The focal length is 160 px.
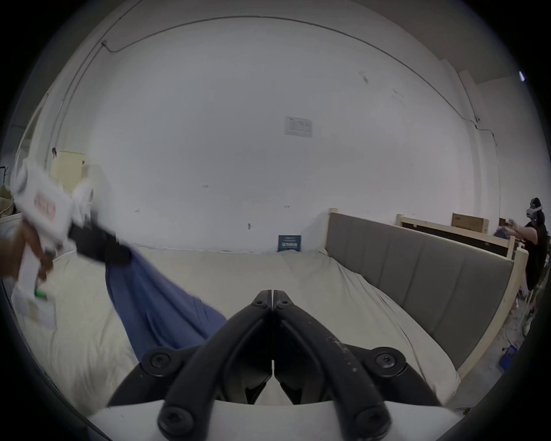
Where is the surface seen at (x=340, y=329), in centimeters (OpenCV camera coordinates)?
(19.7, 33.1, 40.1)

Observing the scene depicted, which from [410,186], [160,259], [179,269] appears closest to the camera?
[179,269]

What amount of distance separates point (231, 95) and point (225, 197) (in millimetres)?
854

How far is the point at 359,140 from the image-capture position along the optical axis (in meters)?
1.214

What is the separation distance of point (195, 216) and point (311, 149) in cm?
103.5

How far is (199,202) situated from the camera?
112.5cm

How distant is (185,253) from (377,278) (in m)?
1.126

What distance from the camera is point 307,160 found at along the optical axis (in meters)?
1.188

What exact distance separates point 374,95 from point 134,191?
8.135 feet

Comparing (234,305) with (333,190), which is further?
(333,190)

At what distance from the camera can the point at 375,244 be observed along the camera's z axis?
626mm

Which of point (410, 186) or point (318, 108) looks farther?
point (410, 186)

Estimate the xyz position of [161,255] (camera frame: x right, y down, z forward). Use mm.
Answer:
(-743, 224, 881)

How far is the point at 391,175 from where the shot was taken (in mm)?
1298

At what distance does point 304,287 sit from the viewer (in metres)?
0.654

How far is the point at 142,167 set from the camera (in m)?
1.016

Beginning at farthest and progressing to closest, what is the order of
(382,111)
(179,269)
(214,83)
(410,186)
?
(410,186)
(382,111)
(214,83)
(179,269)

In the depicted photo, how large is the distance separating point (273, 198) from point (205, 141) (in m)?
0.686

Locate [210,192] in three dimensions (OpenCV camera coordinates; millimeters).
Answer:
(-480, -209, 1128)

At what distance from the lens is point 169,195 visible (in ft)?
3.561

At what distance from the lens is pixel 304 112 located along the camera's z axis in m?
1.127

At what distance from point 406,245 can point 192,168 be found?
134.8 cm

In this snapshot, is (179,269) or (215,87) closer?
(179,269)
